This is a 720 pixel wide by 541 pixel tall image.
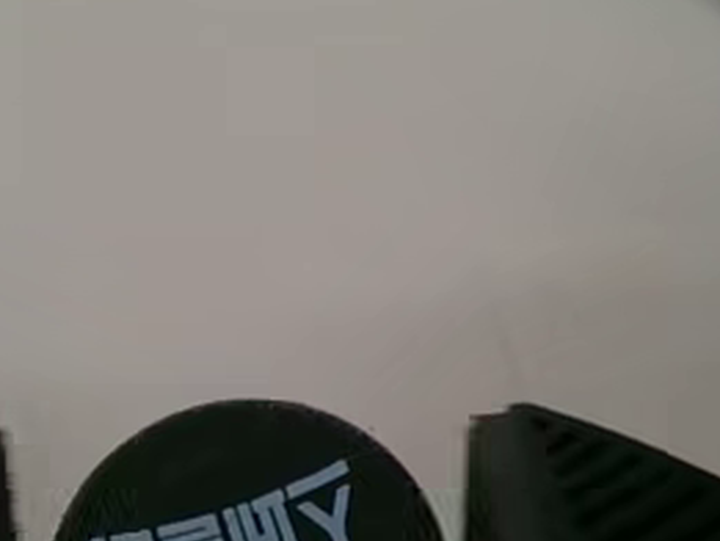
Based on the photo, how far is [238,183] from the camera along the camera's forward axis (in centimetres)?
34.1

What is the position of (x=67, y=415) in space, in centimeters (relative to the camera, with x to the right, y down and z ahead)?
(-8.1, 4.0, 29.3)

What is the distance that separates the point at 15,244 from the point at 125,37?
0.092 meters

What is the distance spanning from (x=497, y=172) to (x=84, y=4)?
0.158 meters

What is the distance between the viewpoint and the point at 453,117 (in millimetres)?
361

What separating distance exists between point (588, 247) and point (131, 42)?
6.67 inches

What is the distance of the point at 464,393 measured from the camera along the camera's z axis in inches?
11.97

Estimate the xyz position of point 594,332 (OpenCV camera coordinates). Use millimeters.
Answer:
(68, 18, 318)

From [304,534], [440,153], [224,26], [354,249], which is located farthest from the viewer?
[224,26]

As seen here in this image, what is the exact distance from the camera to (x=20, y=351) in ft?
0.995

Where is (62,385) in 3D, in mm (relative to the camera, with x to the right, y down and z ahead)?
(-84, 32, 298)

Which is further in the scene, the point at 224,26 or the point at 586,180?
the point at 224,26

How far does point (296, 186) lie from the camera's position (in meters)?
0.342

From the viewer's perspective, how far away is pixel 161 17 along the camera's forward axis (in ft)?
1.248

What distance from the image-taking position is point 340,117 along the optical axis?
359 millimetres

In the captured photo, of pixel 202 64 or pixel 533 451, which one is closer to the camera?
pixel 533 451

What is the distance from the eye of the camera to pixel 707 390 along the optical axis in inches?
12.16

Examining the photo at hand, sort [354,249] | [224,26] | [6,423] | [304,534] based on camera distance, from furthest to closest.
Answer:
[224,26] → [354,249] → [6,423] → [304,534]

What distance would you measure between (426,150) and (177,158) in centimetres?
8.0

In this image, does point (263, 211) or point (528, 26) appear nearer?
point (263, 211)

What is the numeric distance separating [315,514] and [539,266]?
0.234 meters

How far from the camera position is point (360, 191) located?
342 mm

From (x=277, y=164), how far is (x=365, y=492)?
9.74 inches
